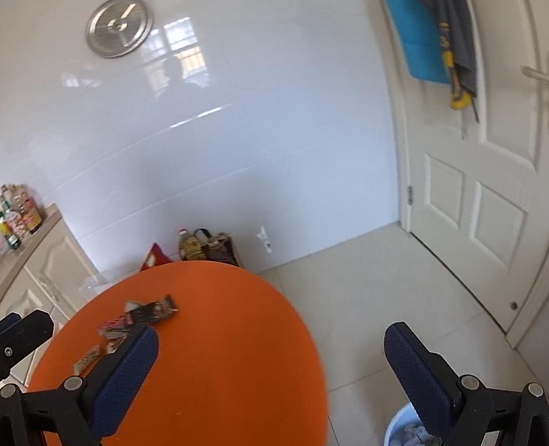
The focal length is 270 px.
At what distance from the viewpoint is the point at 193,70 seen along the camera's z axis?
965mm

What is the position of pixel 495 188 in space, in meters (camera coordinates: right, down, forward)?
(0.784, -0.143, 0.724)

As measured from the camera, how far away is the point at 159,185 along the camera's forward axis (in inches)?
45.67

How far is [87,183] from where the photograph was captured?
3.453 feet

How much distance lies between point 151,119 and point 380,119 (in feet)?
3.524

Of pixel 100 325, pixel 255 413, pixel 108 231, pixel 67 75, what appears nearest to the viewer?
pixel 255 413

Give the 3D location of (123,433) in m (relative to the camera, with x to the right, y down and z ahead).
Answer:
(-0.195, 0.266, 0.230)

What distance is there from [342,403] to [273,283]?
2.432ft

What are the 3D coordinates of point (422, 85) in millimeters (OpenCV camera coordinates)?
(610, -584, 905)

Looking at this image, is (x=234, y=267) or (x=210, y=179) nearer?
(x=234, y=267)

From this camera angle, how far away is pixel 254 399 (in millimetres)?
254

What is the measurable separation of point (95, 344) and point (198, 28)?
1.142 metres

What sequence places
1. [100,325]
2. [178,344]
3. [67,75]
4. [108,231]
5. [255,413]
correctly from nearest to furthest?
[255,413] < [178,344] < [100,325] < [67,75] < [108,231]

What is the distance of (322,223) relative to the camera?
1459 millimetres

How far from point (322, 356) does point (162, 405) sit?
854mm

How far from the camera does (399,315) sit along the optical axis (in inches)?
41.31

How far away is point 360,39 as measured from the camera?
3.347 feet

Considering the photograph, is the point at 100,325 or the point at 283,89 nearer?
the point at 100,325

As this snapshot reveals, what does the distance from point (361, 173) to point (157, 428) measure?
1.377 meters

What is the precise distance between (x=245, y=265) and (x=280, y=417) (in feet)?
4.109

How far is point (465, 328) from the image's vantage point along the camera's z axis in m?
0.877

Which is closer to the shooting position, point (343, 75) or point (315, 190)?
point (343, 75)

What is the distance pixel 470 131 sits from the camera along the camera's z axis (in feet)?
2.484
